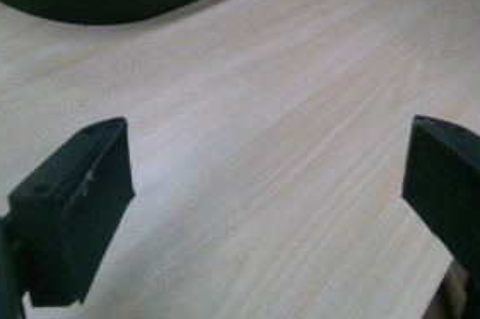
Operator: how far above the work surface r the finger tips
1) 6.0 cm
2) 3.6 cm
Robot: 1)
